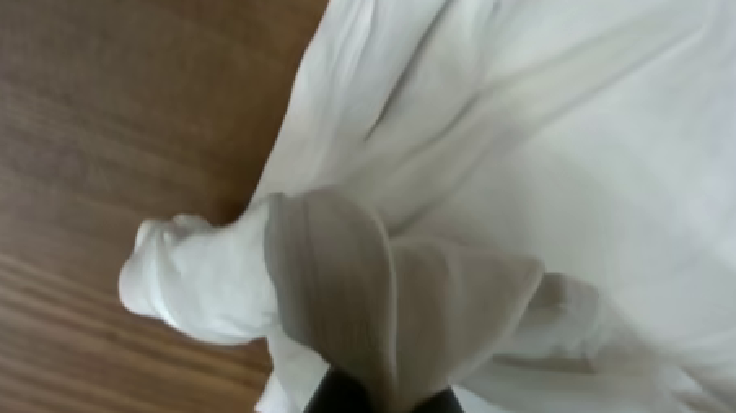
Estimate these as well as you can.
<question>How far is point column 150, row 106 from where the picture was taken?</question>
<answer>6.8 inches</answer>
<question>what is distance between point column 188, row 218 and point column 150, row 106</question>
<answer>1.6 inches</answer>
<question>What's the as-the-crow-flies distance from point column 223, row 191 to point column 165, row 397?</question>
<answer>3.3 inches</answer>
<question>Tell me which of point column 165, row 397 and point column 49, row 91 sits nearer to the lens.</question>
<answer>point column 49, row 91</answer>
<question>Tell me the distance from the viewpoint to point column 223, row 191.</question>
<answer>7.3 inches</answer>
